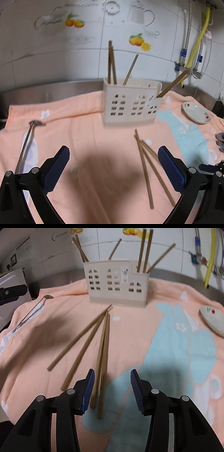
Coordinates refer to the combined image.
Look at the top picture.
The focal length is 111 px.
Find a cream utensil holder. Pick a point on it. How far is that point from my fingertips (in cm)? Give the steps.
Where the fingertips would meet: at (113, 144), depth ~ 13.1 cm
Cream utensil holder: at (131, 103), depth ~ 30.5 cm
Ahead = object depth - fingertip depth = 30.5 - 13.1 = 17.4 cm
Right of the fingertips ~ 5.1 cm
Down from the fingertips ~ -7.0 cm
Distance = sqrt(ahead**2 + right**2 + down**2) = sqrt(17.4**2 + 5.1**2 + (-7.0)**2) = 19.4 cm
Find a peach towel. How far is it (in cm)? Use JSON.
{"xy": [94, 146], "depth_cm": 27.9}
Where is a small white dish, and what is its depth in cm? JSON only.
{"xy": [196, 112], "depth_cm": 48.1}
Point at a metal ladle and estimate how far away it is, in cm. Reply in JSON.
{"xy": [22, 153], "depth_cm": 19.9}
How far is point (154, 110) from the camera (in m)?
0.35
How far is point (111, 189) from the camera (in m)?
0.19
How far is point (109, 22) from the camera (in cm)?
26.7
